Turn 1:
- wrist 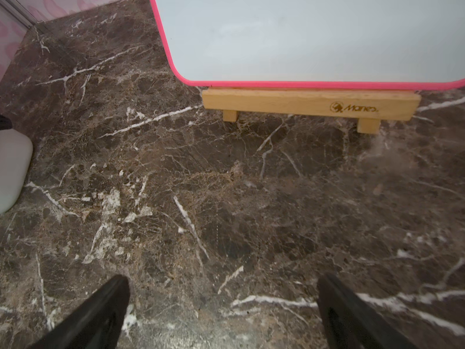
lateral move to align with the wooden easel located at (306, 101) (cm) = 7.9 right
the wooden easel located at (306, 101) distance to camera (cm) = 18.3
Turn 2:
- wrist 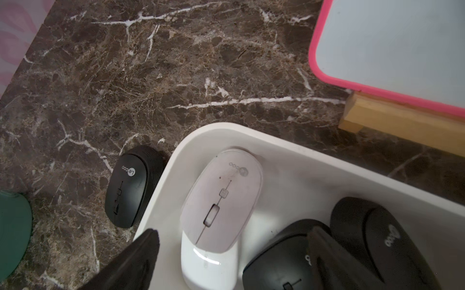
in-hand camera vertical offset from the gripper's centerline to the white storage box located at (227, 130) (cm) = 3.5 up
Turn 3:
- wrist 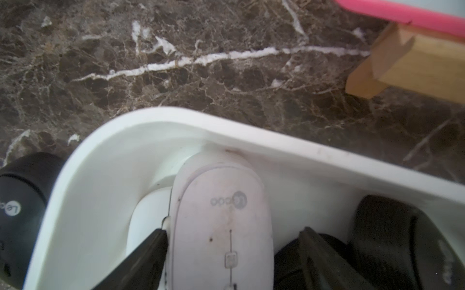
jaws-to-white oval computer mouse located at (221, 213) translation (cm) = 0.5 left / 2.7 up / 0.7 back
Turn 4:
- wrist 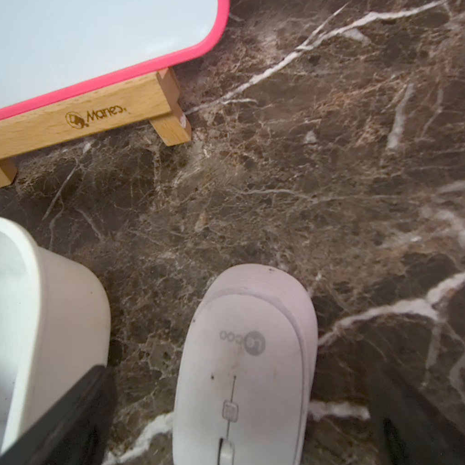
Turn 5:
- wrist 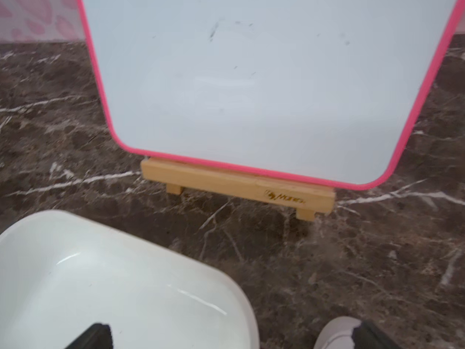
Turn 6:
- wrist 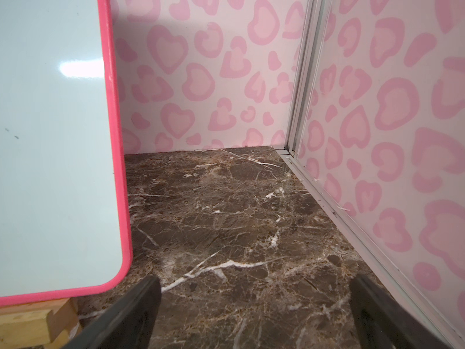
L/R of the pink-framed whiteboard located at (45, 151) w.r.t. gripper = left
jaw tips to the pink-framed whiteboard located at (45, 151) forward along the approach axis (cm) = 6.0
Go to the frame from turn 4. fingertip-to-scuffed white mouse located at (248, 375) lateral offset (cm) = 0.4 right
